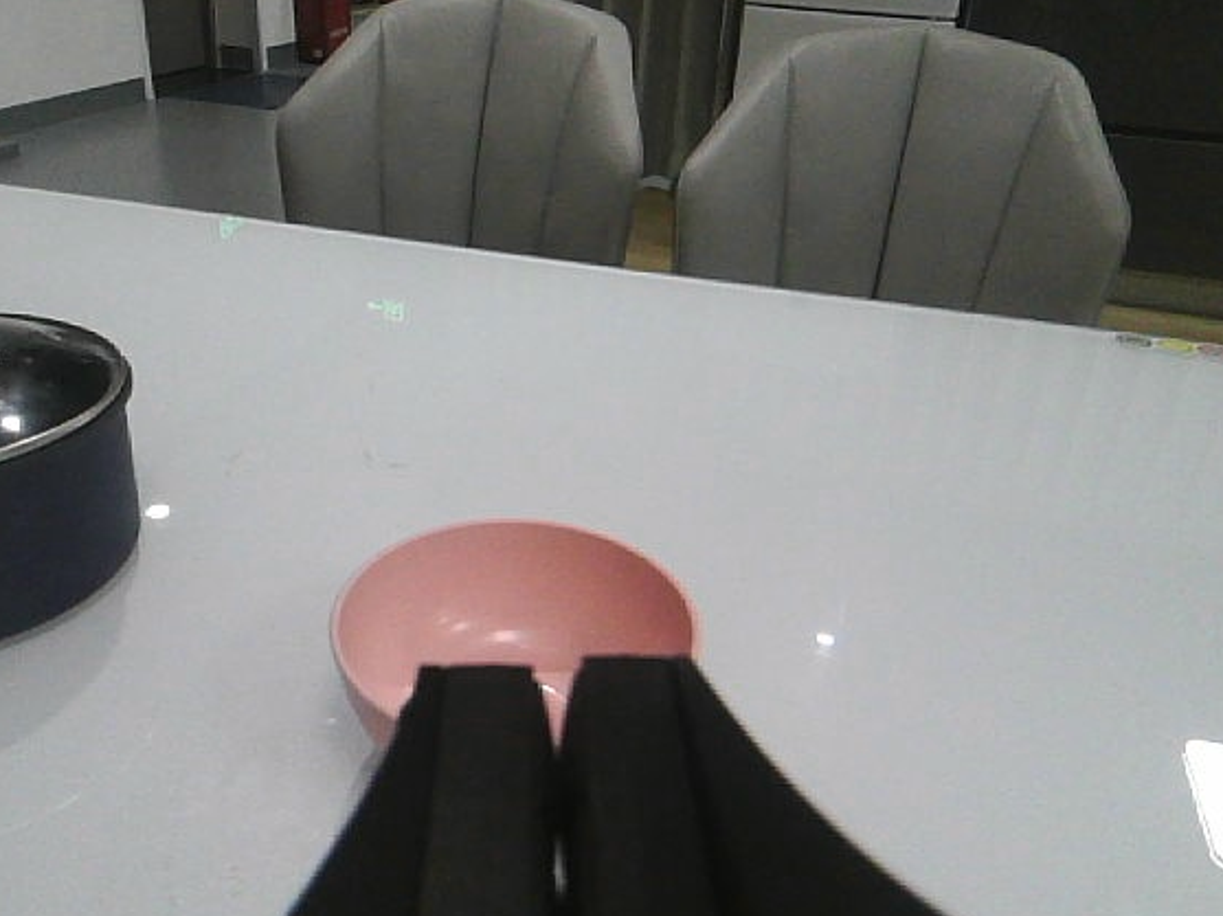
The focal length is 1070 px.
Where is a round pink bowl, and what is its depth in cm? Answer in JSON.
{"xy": [497, 591], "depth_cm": 45.5}
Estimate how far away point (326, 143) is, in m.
1.299
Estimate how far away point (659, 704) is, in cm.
10.4
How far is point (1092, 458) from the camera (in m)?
0.644
